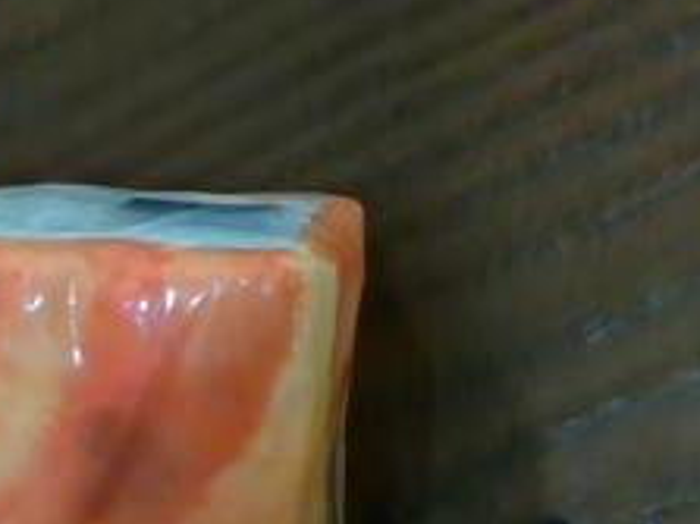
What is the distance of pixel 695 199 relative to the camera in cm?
8.7

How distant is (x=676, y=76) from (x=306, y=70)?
0.032 meters

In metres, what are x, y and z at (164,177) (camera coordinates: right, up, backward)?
(-0.016, 0.008, -0.095)

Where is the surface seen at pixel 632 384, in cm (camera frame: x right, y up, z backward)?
(2.6, -1.1, -9.1)

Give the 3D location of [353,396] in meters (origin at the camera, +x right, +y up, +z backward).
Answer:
(0.001, -0.012, -0.097)

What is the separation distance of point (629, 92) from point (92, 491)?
54mm

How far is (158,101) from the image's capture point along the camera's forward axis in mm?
94

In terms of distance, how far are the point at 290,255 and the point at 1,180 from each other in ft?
0.125

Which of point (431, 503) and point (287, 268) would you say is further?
point (431, 503)

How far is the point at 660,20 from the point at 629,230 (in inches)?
0.73

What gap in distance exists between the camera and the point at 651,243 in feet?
0.290

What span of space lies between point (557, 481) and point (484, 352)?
1.4cm

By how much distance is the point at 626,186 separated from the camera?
0.287 feet

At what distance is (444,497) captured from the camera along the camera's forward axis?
0.097m

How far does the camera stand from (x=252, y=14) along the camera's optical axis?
3.56 inches

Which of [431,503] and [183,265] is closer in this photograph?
[183,265]

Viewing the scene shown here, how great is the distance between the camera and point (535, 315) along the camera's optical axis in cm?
9.2

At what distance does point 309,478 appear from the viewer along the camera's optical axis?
0.077 m

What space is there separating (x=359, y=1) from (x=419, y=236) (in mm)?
21

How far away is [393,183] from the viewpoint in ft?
0.300

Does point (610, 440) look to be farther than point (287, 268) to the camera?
Yes
